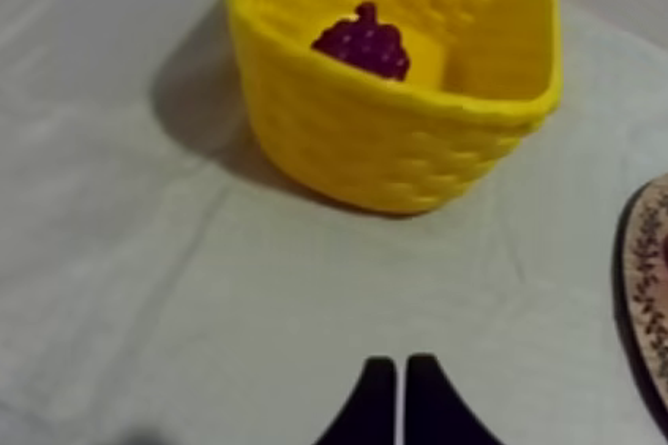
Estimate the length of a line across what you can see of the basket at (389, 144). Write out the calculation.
Real size ≈ 18.2 cm
Edges: (240, 71), (559, 71)
Size in pixels = 559 - 240 = 319 px
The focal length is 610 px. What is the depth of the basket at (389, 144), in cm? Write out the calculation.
Distance from the camera = focal length * real size / size in pixels = 610 * 18.2 / 319 = 34.8 cm
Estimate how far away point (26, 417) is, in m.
0.257
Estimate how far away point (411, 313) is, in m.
0.345
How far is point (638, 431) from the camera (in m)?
0.326
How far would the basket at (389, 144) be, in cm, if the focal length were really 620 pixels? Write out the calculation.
Distance from the camera = focal length * real size / size in pixels = 620 * 18.2 / 319 = 35.4 cm
